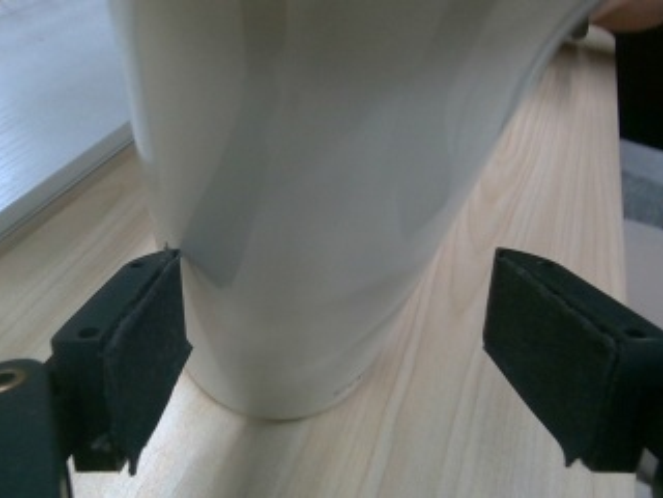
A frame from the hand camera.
Is a tumbler visible? Answer yes or no. yes
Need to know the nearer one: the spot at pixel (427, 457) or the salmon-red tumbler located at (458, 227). not in the image
